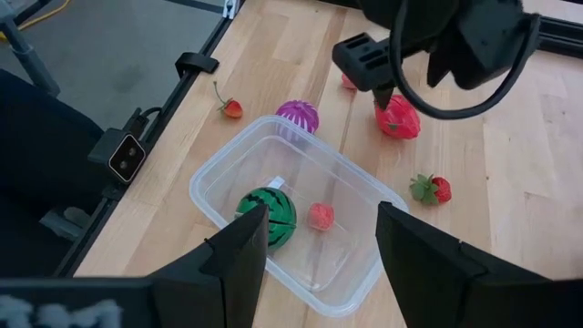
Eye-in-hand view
What side-to-side motion aligns the claw with the green striped ball at <281, 207> in centimetres? Use a full sentence. Compared with the fingertips, the green striped ball at <281, 207> sits off to the side by 2.1 cm left.
What side-to-side motion aligns the claw with the strawberry at <433, 189> in centimetres? Use a full sentence. Compared with the fingertips, the strawberry at <433, 189> sits off to the side by 14.9 cm right.
Distance from the jaw tips to the green striped ball at <281, 207> along the approach axis in centimetres? Use a full sentence. Along the tool axis, the green striped ball at <281, 207> sits beyond the tool tip by 14.4 cm.
If we only count the gripper's forward direction, how far is the strawberry at <433, 189> from the fingertips in centimetres? Use a full sentence. The fingertips would draw even with the strawberry at <433, 189> after a forward move of 20.7 cm.
